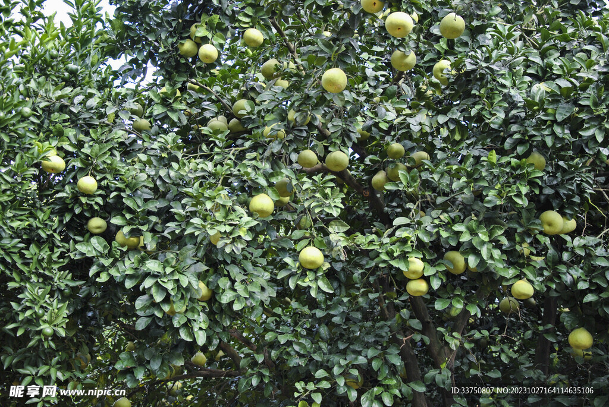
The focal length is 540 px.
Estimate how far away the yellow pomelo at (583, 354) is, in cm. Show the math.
Edge pixels: (572, 353), (591, 356)
Physical size ≈ 14.6 cm
Apparent size = √((591 - 572)² + (356 - 353)²) = 19 px
Distance from the camera = focal length · physical size / apparent size = 540 · 14.6 / 19 = 414.9 cm
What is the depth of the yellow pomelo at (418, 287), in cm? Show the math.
Edge pixels: (406, 287), (428, 287)
Physical size ≈ 14.7 cm
Apparent size = 428 - 406 = 22 px
Distance from the camera = focal length · physical size / apparent size = 540 · 14.7 / 22 = 360.8 cm
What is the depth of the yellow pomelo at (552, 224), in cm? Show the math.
Edge pixels: (539, 219), (563, 219)
Physical size ≈ 14.9 cm
Apparent size = 563 - 539 = 24 px
Distance from the camera = focal length · physical size / apparent size = 540 · 14.9 / 24 = 335.2 cm
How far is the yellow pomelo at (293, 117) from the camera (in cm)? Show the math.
Edge pixels: (287, 113), (310, 120)
Physical size ≈ 16.1 cm
Apparent size = √((310 - 287)² + (120 - 113)²) = 24 px
Distance from the camera = focal length · physical size / apparent size = 540 · 16.1 / 24 = 362.2 cm
